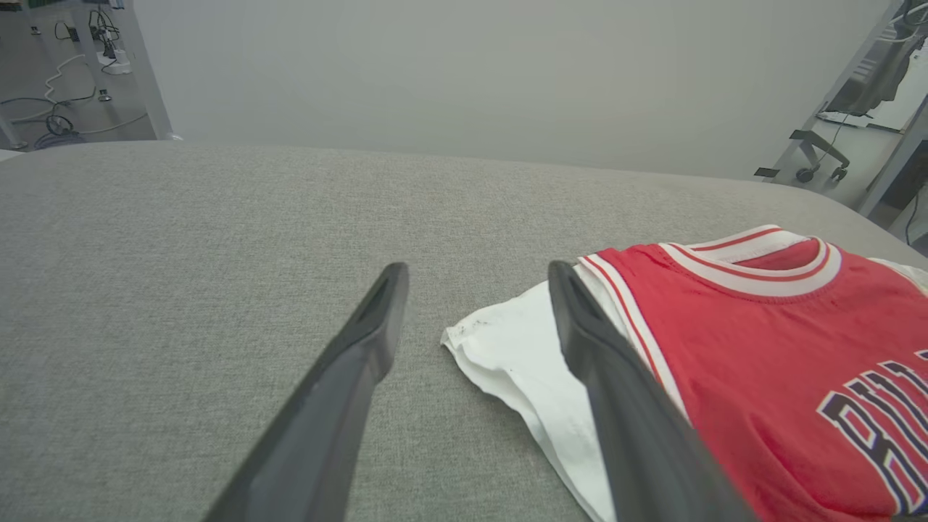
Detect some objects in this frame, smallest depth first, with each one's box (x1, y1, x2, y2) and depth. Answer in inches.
red and white shirt: [443, 225, 928, 521], 7.9 in
white power strip: [96, 49, 132, 75], 51.7 in

